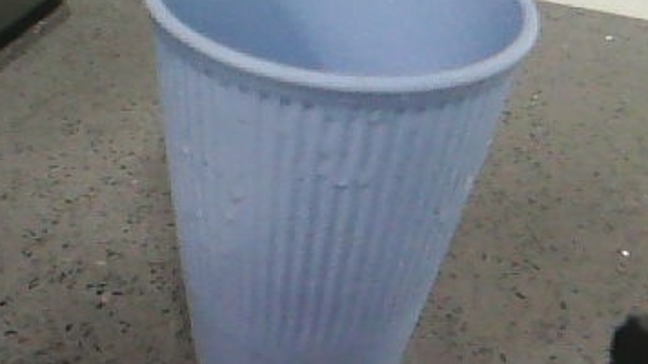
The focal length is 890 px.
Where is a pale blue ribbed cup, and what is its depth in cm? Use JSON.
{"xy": [339, 55], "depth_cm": 22.3}
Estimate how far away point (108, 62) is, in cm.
37.4
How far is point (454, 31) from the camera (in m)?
0.20
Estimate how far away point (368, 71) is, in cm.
22.0
